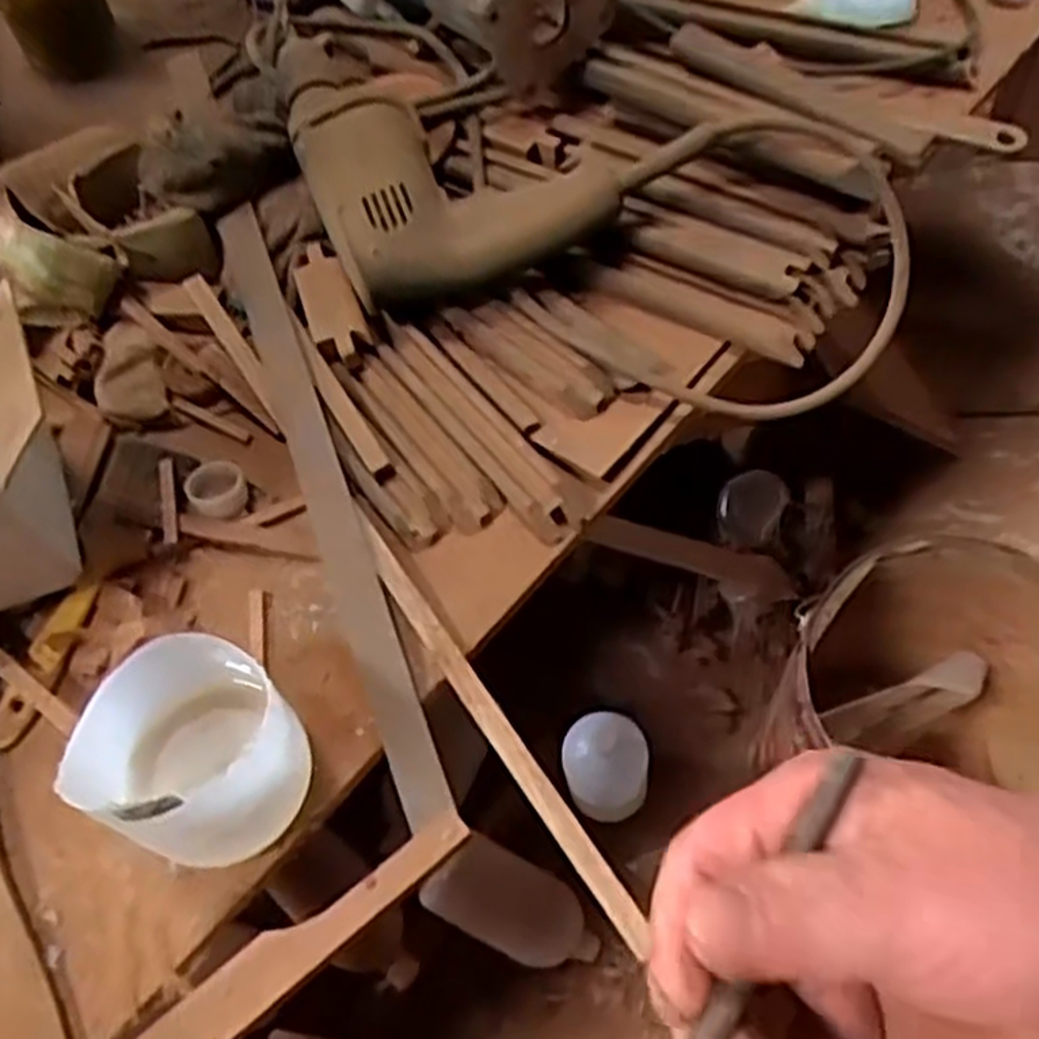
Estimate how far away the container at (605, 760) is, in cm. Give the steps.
Opposite edges: (605, 710), (605, 823)
Real size ≈ 12.3 cm
Size in the image = 823 − 710 = 113 px
Focal length ≈ 1000 px
Distance = focal length × real size ÷ size in the image = 1000 × 12.3 ÷ 113 = 108.8 cm
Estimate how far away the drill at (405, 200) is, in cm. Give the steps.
Opposite edges: (277, 65), (618, 209)
Real size ≈ 23.9 cm
Size in the image = √((618 − 277)² + (209 − 65)²) = 370 px
Distance = focal length × real size ÷ size in the image = 1000 × 23.9 ÷ 370 = 64.6 cm
